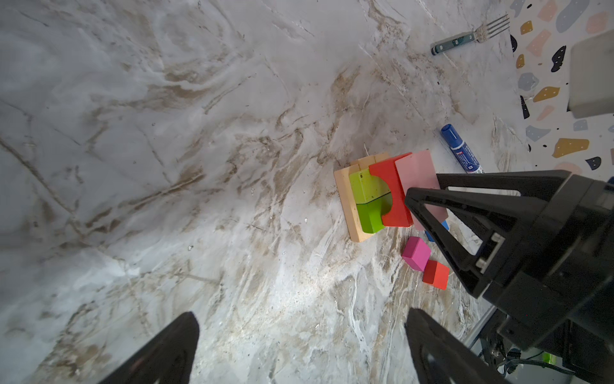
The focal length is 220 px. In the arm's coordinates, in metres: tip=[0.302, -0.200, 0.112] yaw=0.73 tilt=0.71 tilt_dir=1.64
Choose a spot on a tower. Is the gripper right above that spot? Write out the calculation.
Tower: at (364, 192)
Going straight down, the gripper lands at: (245, 274)
Error right in the picture ≈ 0.107 m
Error up in the picture ≈ 0.068 m
Picture right, in the arm's axes = (cos(yaw), sin(yaw)) = (cos(0.73), sin(0.73)) = (0.745, 0.667)
Picture up, in the arm's axes = (-sin(yaw), cos(yaw)) = (-0.667, 0.745)
Move = error right × picture right + error up × picture up = 0.107 × (0.745, 0.667) + 0.068 × (-0.667, 0.745) = (0.034, 0.122) m
Target = tip + move = (0.302, -0.200) + (0.034, 0.122) = (0.336, -0.078) m
Distance to move = √(0.034² + 0.122²) = 0.127 m
Lined up (within 0.02 m)? 0.127 ≥ 0.02, so no
